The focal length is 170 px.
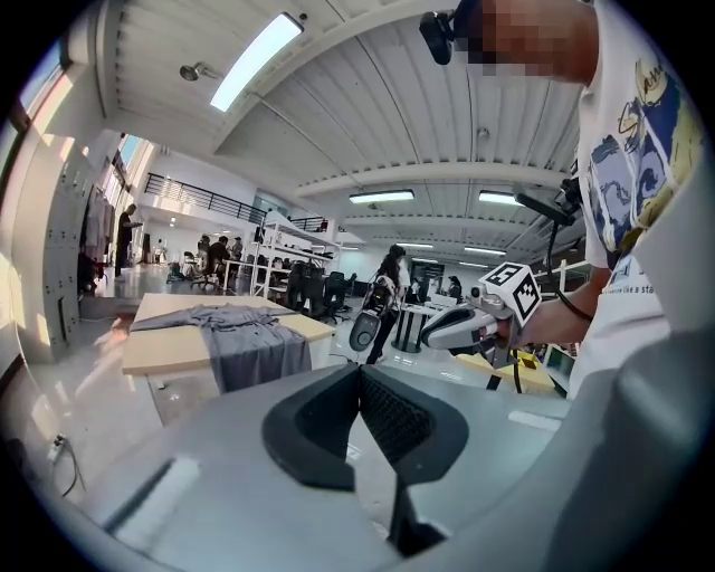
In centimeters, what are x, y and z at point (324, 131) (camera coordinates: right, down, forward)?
(-38.5, -190.8, 168.2)

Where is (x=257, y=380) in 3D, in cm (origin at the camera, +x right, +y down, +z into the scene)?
(-38.9, 39.1, 56.2)

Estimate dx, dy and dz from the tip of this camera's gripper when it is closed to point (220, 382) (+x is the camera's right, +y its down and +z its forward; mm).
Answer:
(-465, 288, 323)

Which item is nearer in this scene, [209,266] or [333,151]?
[333,151]

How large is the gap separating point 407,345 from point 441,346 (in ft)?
9.207

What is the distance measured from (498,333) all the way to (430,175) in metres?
2.511

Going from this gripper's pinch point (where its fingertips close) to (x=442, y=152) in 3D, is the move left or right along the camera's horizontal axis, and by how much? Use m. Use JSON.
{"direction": "right", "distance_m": 1.115}

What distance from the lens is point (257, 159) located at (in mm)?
2342

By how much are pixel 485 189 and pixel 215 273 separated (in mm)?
5521

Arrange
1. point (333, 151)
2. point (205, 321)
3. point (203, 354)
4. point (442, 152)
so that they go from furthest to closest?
1. point (333, 151)
2. point (442, 152)
3. point (205, 321)
4. point (203, 354)

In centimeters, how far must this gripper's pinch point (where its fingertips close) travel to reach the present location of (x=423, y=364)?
267.4

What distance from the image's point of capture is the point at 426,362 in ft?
7.757

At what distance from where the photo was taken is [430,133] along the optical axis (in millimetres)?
1449

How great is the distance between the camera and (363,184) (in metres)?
2.599

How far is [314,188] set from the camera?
3.065 metres

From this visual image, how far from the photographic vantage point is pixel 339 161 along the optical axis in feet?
7.644

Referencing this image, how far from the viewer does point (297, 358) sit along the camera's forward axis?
0.738 meters

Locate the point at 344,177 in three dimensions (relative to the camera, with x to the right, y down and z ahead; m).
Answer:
(-0.184, -1.852, 2.671)

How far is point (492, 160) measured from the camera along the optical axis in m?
1.524

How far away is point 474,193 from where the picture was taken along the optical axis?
92.23 inches

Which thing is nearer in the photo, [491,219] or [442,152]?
[442,152]

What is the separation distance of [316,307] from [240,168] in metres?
2.775

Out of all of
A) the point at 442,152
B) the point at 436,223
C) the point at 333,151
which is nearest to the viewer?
the point at 442,152

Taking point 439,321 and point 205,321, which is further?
point 205,321

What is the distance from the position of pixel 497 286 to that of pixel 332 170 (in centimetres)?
315.6

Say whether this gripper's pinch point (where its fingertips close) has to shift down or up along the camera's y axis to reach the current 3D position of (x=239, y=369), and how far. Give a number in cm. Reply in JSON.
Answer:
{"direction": "down", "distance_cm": 26.2}

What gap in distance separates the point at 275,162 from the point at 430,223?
3.553 m
